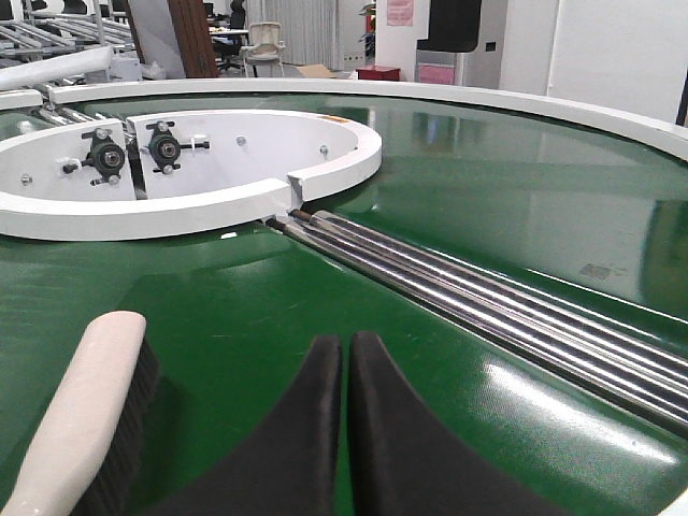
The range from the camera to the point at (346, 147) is 94.6 cm.
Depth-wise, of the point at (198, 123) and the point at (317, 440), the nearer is the point at (317, 440).
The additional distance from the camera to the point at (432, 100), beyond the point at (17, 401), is 110.0 cm.
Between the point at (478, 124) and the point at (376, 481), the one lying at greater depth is the point at (478, 124).
